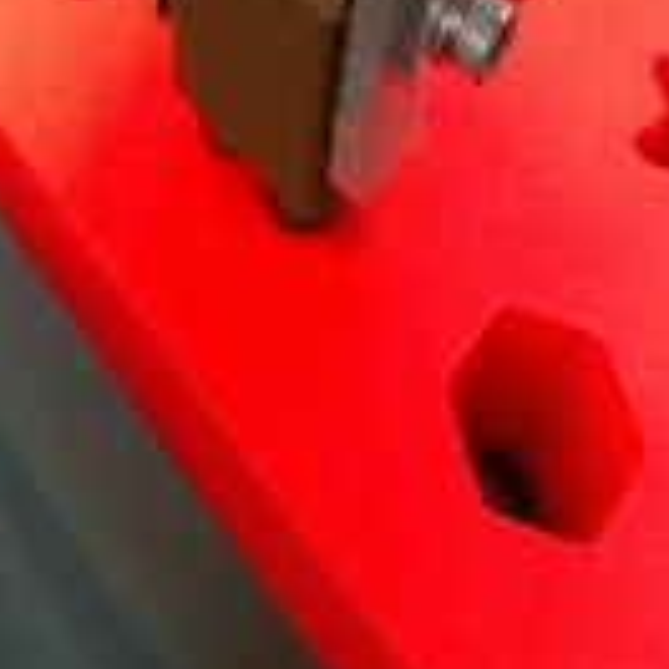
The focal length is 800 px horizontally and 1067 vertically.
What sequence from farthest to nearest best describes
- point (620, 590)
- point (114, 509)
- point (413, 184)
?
point (114, 509) → point (413, 184) → point (620, 590)

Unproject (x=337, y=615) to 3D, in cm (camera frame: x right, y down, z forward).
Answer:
(0.0, 3.8, 15.1)

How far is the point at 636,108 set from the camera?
180 millimetres

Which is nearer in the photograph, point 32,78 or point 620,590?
point 620,590

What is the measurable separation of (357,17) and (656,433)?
0.082 meters

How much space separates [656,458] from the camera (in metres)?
0.151

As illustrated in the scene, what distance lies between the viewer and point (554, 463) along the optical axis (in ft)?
0.601

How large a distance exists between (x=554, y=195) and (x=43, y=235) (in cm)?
11.4

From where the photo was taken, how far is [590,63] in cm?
18.3

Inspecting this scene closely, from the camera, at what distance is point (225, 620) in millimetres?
183

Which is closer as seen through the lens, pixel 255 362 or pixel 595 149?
pixel 255 362

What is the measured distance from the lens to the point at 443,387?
0.151 metres

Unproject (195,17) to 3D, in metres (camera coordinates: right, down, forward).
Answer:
(-0.024, -0.042, 0.135)

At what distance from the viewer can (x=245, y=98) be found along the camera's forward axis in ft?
0.451

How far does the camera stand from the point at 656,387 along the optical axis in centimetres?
15.7

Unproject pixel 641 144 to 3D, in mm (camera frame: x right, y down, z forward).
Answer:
(67, -32, 182)

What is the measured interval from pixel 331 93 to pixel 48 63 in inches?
3.03

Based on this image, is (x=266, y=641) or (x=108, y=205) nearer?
(x=108, y=205)

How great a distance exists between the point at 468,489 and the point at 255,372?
40 mm

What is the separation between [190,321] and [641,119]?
0.340 ft

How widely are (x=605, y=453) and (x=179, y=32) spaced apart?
0.102m

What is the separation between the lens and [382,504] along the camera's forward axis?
0.468ft

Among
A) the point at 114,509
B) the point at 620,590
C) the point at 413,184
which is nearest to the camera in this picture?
the point at 620,590
